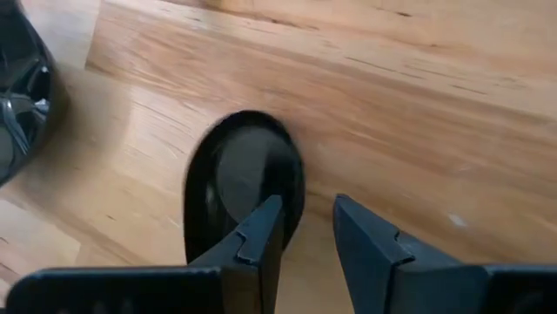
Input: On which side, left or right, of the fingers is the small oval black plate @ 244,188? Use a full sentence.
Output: With respect to the fingers, the small oval black plate @ 244,188 is located on the left.
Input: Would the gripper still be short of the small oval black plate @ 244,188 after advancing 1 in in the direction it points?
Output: No
